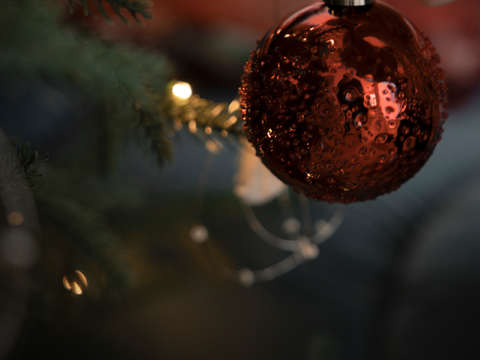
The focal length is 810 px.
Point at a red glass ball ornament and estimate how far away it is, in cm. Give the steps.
Pixel: (343, 100)
Edge pixels: (241, 111), (445, 92)
Size in pixels = √((445 - 241)² + (111 - 92)²) = 205 px
Physical size ≈ 8.0 cm
Depth = focal length × physical size / size in pixels = 810 × 8.0 / 205 = 31.6 cm
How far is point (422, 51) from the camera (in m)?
0.327
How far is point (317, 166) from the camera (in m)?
0.315
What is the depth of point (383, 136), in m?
0.313
